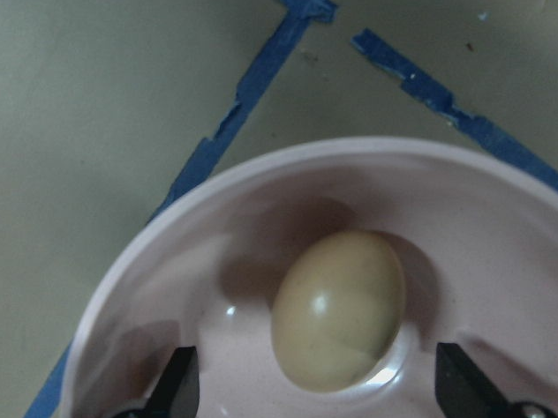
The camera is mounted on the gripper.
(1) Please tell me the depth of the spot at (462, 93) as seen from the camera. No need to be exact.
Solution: About 15 cm.
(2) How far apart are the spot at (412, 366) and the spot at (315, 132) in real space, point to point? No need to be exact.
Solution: About 10 cm.
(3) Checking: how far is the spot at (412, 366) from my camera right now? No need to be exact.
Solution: About 16 cm.
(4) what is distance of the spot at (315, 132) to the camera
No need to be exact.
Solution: About 16 cm.
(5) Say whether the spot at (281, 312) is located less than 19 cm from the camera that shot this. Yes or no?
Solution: Yes.
